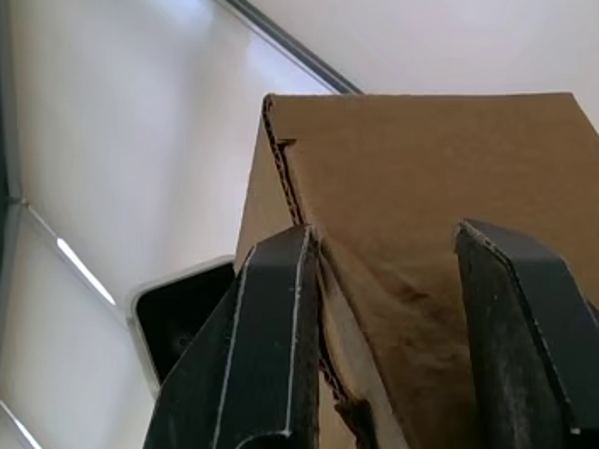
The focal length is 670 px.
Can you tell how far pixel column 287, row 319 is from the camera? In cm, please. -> Looks like 7.2 cm.
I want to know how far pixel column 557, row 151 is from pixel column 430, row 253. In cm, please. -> I get 4.4 cm.
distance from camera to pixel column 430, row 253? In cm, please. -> Looks like 10.5 cm.
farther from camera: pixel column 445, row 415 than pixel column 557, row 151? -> no
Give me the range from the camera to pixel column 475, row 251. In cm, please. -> 8.6 cm, roughly.
